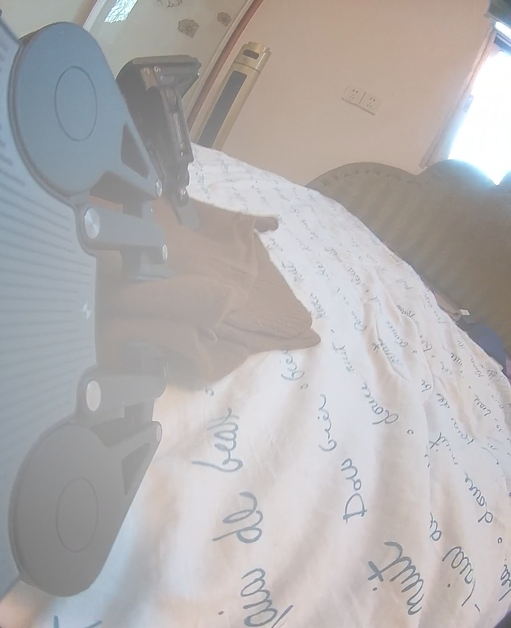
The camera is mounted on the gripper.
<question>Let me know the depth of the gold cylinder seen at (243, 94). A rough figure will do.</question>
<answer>About 99cm from the camera.</answer>
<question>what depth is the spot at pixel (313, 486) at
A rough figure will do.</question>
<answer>It's 11cm away.</answer>
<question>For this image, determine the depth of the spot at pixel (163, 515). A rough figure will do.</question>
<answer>7cm from the camera.</answer>
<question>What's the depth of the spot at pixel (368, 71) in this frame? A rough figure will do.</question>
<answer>About 89cm.</answer>
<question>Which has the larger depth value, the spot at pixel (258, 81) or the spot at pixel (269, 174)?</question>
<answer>The spot at pixel (258, 81) is more distant.</answer>
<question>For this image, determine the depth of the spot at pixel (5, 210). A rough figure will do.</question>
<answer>Close to 3cm.</answer>
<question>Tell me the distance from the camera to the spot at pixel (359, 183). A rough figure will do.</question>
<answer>Its depth is about 106cm.</answer>
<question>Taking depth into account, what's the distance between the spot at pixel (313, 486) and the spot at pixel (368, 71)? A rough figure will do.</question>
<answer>Roughly 146cm.</answer>
